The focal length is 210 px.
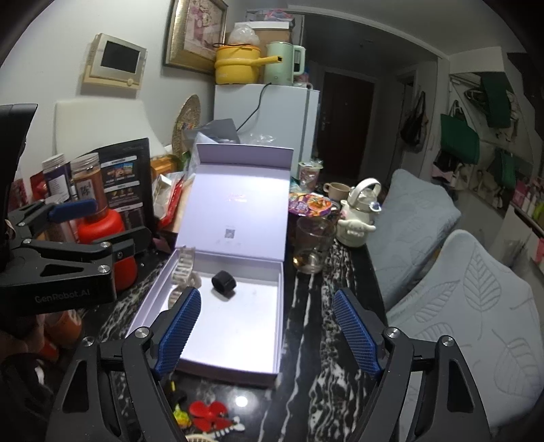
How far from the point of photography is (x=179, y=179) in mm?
479

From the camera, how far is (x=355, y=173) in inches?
140.64

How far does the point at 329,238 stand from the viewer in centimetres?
40.3

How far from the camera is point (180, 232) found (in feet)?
1.358

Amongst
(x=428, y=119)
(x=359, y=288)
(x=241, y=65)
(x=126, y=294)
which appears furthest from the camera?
(x=428, y=119)

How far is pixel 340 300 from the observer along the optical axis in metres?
0.116

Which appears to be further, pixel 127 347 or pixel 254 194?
pixel 254 194

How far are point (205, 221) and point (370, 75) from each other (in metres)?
3.890

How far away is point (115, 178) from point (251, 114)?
28.59 inches

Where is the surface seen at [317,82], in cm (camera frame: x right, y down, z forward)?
(85.5, -260.6, 288.4)

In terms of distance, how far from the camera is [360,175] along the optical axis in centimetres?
349.5

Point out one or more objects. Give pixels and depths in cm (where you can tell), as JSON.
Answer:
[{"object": "hair clip", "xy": [184, 268], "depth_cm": 35.8}, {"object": "noodle cup", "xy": [311, 204], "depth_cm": 52.8}, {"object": "glass", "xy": [311, 244]}, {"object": "small black ring-shaped band", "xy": [223, 283]}, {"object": "open lavender box", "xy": [269, 306], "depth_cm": 37.4}]

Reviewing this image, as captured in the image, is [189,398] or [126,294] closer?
[189,398]

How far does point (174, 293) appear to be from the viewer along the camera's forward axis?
34.3cm

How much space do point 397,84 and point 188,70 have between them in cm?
304.0

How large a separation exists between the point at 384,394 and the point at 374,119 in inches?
154.79

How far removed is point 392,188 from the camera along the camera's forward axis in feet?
2.573

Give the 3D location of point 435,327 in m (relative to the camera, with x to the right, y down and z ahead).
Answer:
(0.350, 0.198, 0.297)
